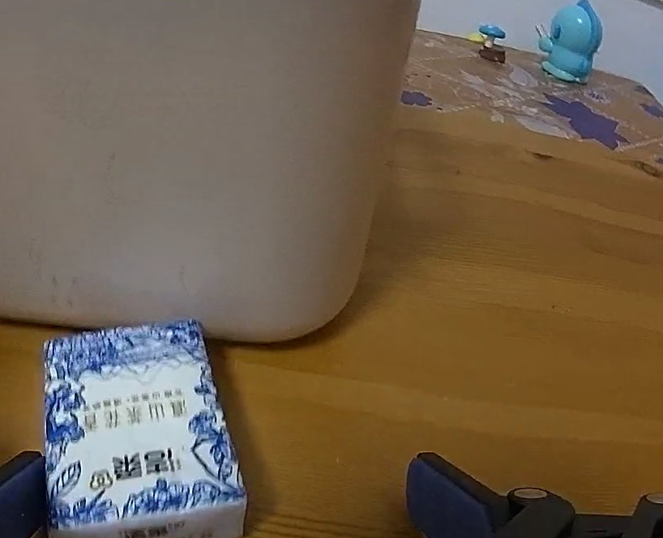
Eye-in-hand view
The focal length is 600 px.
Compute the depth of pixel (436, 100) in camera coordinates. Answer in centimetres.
39.0 centimeters

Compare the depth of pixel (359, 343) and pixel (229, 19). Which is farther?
Pixel (359, 343)

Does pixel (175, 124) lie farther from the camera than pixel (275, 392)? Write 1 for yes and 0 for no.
0

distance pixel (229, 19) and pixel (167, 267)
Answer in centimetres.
7.5 centimeters

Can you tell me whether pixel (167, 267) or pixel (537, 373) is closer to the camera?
Pixel (167, 267)

